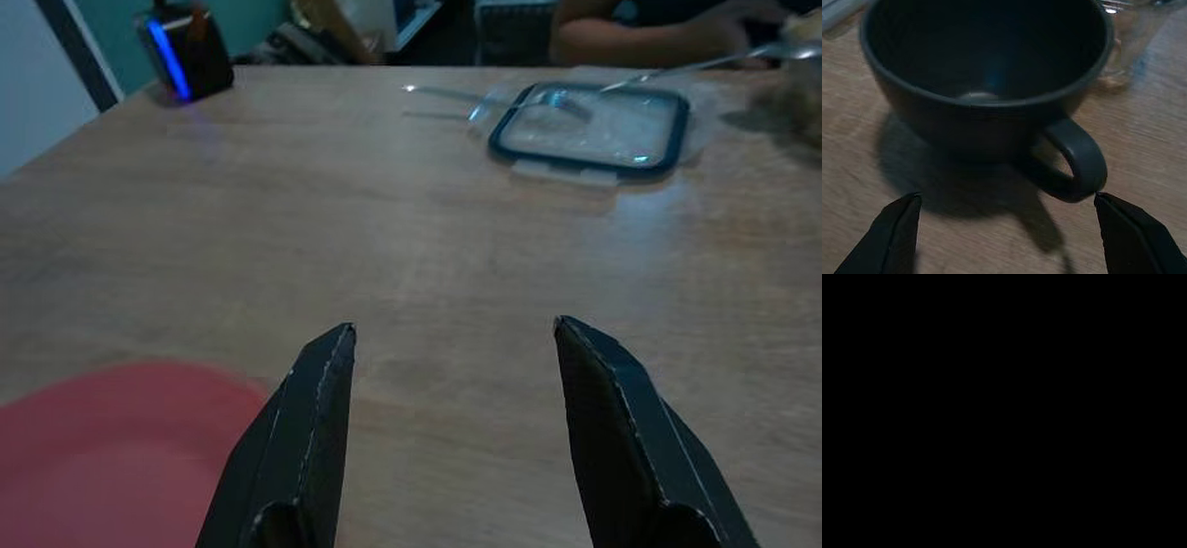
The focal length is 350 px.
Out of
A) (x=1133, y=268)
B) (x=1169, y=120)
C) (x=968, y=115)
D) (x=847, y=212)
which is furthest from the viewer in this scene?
(x=1169, y=120)

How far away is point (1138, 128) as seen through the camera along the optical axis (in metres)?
0.185

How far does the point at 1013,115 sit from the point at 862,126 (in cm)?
10.1

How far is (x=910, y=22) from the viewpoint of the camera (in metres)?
0.154

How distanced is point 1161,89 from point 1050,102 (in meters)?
0.124

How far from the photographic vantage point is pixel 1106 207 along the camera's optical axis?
103 millimetres

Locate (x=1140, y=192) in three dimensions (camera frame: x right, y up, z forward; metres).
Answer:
(0.060, -0.025, 0.159)

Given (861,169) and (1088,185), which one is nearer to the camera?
(1088,185)

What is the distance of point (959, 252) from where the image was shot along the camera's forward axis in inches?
5.23

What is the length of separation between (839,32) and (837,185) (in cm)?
12.6

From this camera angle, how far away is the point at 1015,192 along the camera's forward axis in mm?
153

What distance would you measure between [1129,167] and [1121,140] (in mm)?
17

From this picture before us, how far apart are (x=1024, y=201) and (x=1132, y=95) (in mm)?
96

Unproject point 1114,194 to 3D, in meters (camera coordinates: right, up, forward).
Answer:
(0.049, -0.026, 0.158)

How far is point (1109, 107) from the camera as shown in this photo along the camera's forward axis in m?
0.195

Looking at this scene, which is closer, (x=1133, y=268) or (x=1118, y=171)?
(x=1133, y=268)

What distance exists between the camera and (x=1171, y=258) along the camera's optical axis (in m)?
0.076

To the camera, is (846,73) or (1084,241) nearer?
(1084,241)

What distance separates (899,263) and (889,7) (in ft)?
0.349

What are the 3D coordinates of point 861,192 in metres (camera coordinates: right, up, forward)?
(-0.064, -0.024, 0.147)

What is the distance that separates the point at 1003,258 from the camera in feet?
0.436

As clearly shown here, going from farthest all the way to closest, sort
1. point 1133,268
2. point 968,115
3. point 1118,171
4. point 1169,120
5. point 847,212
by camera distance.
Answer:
point 1169,120
point 1118,171
point 847,212
point 968,115
point 1133,268

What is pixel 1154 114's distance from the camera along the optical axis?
0.634 feet
